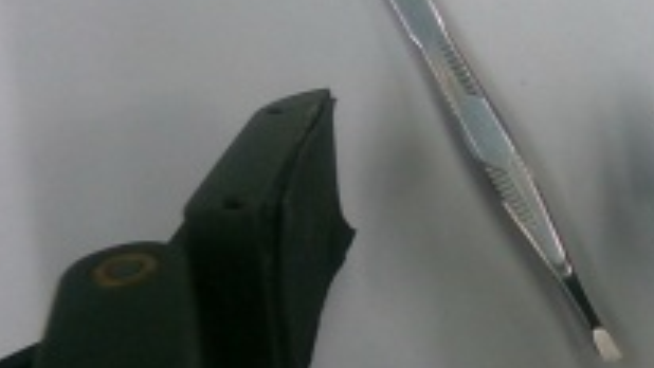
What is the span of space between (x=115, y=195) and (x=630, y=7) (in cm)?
9.3

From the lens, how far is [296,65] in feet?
0.391

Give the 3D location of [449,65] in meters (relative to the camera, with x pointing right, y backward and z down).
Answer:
(0.021, -0.113, -0.020)

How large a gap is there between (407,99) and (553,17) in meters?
0.028

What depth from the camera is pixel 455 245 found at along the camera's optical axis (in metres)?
0.115

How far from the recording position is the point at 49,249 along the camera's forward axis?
128 millimetres

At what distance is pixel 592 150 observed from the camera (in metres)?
0.110

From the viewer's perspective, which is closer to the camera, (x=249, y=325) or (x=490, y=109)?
(x=249, y=325)

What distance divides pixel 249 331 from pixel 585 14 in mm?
75

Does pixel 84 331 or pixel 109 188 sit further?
pixel 109 188

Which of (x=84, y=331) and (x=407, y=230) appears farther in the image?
(x=407, y=230)

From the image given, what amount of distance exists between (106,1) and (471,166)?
6.8cm

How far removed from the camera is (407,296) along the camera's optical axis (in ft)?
0.382

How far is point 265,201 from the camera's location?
7.4 centimetres

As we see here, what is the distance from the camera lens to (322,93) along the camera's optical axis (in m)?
0.096

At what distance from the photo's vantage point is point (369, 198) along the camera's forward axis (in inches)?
4.62

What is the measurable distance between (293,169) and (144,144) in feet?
0.171

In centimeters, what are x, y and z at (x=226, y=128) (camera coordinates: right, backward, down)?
(-1.6, -12.2, -1.0)

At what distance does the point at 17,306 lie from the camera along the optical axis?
0.425 feet

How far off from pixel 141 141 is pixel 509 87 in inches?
2.49

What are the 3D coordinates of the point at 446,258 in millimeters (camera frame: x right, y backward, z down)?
(20, -115, 13)
